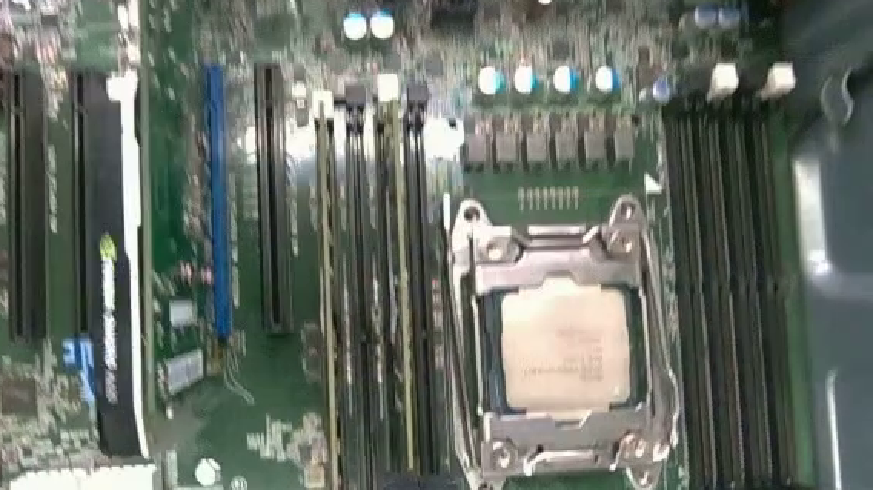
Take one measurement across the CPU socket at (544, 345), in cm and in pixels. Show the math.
True span ≈ 7.5 cm
Opposite edges: (450, 352), (665, 337)
Span in the image = √((665 − 450)² + (352 − 337)²) = 216 px
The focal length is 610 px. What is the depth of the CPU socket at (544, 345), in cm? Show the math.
Distance from the camera = focal length × true span ÷ span in the image = 610 × 7.5 ÷ 216 = 21.2 cm
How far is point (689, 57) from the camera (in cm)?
21.9
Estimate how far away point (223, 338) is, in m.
0.203
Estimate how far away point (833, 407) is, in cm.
20.8
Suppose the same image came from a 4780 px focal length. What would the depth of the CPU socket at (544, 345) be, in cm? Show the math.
Distance from the camera = focal length × true span ÷ span in the image = 4780 × 7.5 ÷ 216 = 166.0 cm
